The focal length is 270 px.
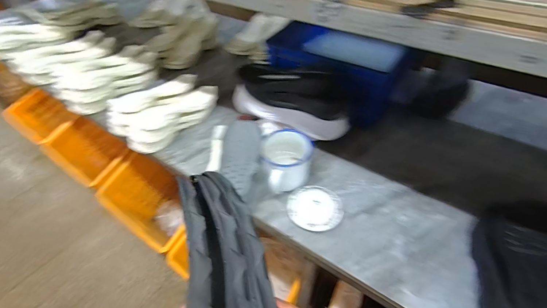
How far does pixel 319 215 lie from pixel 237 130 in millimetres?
317

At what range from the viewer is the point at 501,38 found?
0.825ft

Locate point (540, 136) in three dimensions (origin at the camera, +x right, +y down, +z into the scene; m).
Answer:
(0.685, -0.045, 0.685)

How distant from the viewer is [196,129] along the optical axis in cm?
74.7

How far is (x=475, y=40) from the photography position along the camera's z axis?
263mm

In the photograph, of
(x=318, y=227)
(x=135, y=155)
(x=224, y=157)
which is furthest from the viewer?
(x=135, y=155)

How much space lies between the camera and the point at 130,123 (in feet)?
2.298

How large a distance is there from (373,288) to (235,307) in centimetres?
29.2

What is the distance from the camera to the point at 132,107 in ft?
2.306

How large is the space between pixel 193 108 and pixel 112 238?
1258 mm

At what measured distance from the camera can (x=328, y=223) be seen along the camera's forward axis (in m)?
0.522

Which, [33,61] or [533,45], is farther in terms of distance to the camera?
[33,61]

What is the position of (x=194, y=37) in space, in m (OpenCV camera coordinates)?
(-0.305, -0.451, 1.039)

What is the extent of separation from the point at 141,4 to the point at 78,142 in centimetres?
85.8

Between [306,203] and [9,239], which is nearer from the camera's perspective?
[306,203]

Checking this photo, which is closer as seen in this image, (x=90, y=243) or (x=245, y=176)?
(x=245, y=176)

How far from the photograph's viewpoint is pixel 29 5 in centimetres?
159.8

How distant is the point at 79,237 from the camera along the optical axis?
5.152ft

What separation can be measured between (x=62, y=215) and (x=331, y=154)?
74.91 inches

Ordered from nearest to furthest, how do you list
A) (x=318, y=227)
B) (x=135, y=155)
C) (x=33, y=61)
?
(x=318, y=227), (x=33, y=61), (x=135, y=155)

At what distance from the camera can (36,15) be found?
1.228 m

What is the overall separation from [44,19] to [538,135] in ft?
6.127

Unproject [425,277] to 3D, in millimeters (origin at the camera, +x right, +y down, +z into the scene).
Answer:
(262, 213, 462)
